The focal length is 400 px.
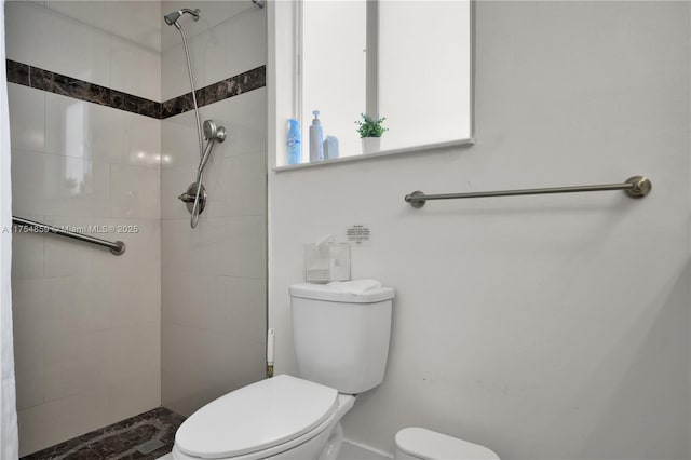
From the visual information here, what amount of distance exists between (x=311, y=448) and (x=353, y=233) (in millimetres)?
713

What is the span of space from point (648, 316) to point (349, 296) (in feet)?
2.59

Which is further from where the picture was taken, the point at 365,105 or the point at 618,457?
the point at 365,105

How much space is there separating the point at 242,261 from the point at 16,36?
1306 millimetres

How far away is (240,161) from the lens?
181cm

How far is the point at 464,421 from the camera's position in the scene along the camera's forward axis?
1.23 meters

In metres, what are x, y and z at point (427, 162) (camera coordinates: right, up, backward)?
(0.27, 0.22, -1.30)

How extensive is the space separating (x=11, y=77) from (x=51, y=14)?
353mm

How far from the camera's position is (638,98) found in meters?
1.00

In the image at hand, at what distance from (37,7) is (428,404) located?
2.25m

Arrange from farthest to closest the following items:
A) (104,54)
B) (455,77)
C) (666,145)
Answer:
(104,54) > (455,77) > (666,145)

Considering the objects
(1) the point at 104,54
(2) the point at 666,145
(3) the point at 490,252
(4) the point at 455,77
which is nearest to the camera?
(2) the point at 666,145

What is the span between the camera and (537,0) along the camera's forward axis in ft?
3.72

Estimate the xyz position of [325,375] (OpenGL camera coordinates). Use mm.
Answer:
(-66, -482, -1320)

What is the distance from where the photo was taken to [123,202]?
1997 millimetres

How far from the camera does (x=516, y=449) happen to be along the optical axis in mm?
1155

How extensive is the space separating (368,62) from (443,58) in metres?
0.31

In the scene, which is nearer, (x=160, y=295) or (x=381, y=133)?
(x=381, y=133)

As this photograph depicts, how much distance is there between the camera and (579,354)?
1.07 m

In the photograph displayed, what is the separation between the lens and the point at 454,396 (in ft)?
4.11

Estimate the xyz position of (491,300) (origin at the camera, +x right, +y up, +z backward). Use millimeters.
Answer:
(439, -212, -1192)

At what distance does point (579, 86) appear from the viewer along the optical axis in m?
1.08

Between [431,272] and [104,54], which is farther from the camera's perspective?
[104,54]
